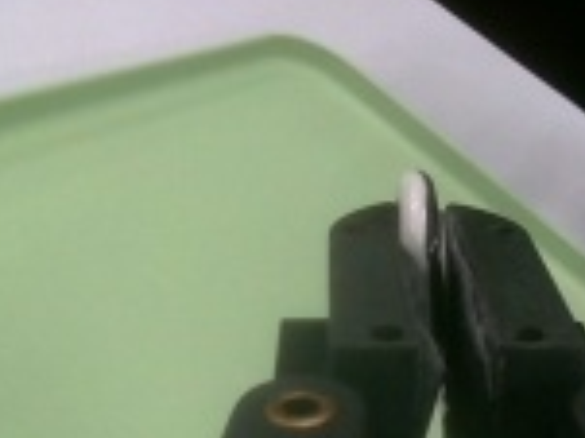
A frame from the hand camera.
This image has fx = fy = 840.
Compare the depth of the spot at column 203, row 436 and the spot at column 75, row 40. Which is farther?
the spot at column 75, row 40

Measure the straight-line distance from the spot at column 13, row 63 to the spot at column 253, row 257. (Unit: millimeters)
113 mm

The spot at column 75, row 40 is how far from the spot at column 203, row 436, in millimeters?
183 mm

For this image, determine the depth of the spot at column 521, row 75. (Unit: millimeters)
567 mm

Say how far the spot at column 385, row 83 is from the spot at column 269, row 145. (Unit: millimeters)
128 mm

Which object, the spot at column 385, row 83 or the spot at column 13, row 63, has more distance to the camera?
the spot at column 385, row 83

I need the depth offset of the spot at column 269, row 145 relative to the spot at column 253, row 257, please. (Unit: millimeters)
57 mm

